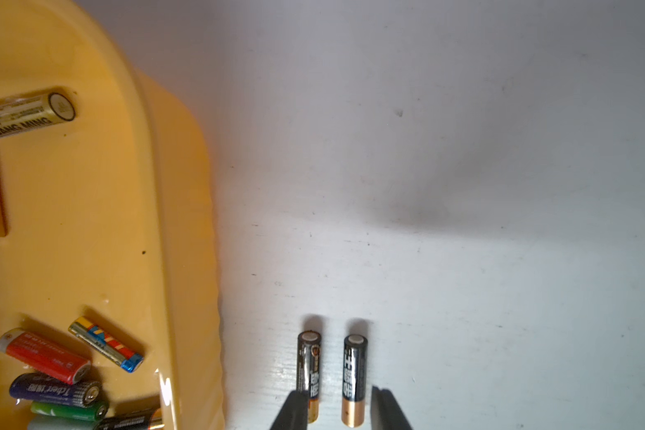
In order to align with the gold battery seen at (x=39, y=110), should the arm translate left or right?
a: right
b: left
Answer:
b
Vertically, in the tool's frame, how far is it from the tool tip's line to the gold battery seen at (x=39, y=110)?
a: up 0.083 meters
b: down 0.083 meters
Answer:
a
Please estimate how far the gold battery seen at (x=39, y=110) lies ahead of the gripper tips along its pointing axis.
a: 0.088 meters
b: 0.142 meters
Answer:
a
